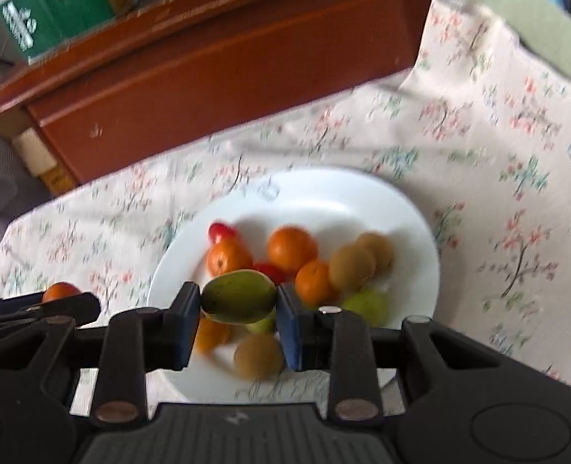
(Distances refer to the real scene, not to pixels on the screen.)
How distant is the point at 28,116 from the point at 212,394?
34.5cm

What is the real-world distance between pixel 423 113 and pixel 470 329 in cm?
20.9

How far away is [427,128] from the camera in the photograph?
1.121ft

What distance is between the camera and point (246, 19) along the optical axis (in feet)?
1.04

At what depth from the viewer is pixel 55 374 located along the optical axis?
6.5 cm

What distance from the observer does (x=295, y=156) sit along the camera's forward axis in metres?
0.35

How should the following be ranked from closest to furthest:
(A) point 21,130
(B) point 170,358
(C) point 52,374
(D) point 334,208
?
1. (C) point 52,374
2. (B) point 170,358
3. (D) point 334,208
4. (A) point 21,130

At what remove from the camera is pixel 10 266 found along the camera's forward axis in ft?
1.28

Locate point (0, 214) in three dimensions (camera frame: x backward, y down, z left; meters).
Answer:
(-0.531, -0.020, 0.450)

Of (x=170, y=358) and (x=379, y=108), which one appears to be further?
(x=379, y=108)

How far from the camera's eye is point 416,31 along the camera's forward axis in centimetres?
34.5

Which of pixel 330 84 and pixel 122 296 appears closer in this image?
pixel 122 296

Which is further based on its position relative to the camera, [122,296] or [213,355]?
[122,296]

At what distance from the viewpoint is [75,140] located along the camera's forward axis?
386 millimetres

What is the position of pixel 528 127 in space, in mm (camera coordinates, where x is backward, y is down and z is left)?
(-262, -74, -188)

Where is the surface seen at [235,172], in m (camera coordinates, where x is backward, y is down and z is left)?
(-0.367, -0.055, 0.045)

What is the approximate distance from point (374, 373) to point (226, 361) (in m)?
0.19

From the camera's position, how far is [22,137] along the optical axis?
1.653 ft

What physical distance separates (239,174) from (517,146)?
0.24 meters

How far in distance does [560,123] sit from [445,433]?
0.26 meters

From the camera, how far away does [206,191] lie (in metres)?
0.37

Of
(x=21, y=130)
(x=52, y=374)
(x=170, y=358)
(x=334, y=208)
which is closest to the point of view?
(x=52, y=374)

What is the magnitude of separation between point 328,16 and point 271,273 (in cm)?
23.2
